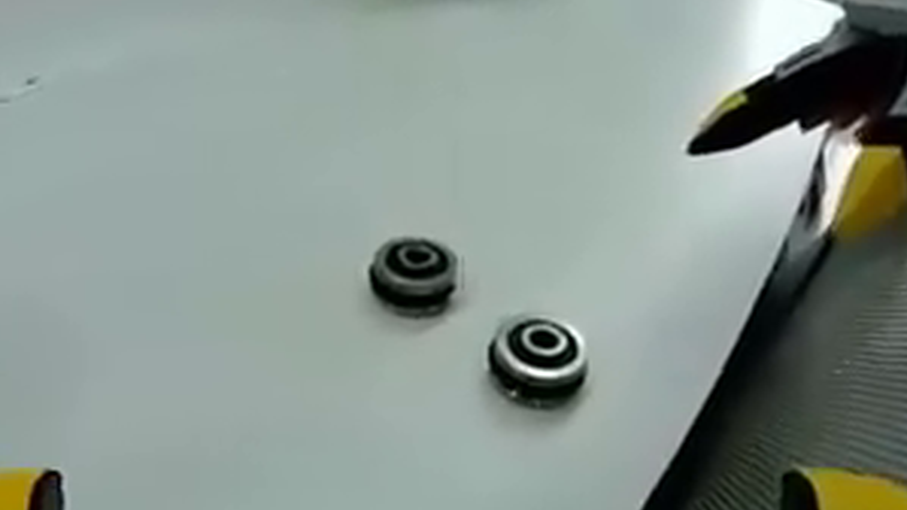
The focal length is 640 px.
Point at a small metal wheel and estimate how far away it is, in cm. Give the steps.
Pixel: (417, 274)
Opposite edges: (371, 276), (456, 276)
Size in the image = 456 - 371 = 85 px
Physical size ≈ 4.1 cm
Distance from the camera = focal length × physical size / size in the image = 640 × 4.1 / 85 = 30.9 cm
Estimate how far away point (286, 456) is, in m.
0.226
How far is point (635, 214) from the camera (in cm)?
41.3
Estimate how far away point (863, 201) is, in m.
0.250
